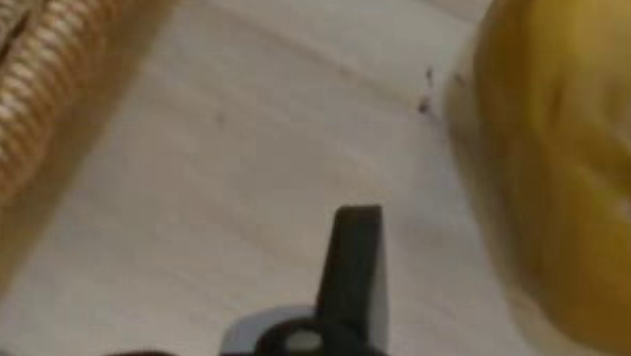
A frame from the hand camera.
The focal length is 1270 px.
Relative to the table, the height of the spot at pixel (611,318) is three centimetres.
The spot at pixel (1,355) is zero centimetres above the table.
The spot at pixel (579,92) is five centimetres above the table.
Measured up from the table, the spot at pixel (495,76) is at three centimetres.
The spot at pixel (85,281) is zero centimetres above the table.
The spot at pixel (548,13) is five centimetres above the table.
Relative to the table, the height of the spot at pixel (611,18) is five centimetres.
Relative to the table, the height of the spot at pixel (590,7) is five centimetres.
